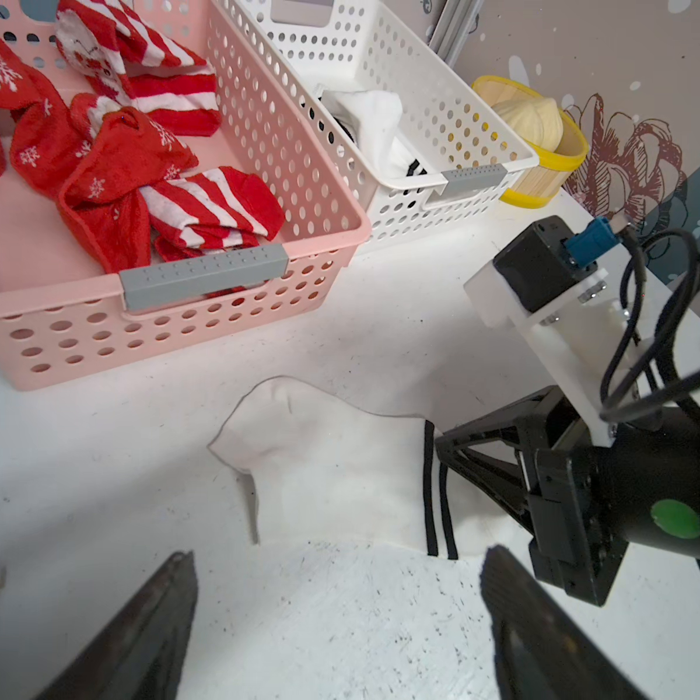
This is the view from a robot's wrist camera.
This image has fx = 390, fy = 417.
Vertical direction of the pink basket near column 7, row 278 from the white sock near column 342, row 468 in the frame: up
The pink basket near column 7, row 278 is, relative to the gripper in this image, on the left.
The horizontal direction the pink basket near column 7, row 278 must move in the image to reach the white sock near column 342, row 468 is right.
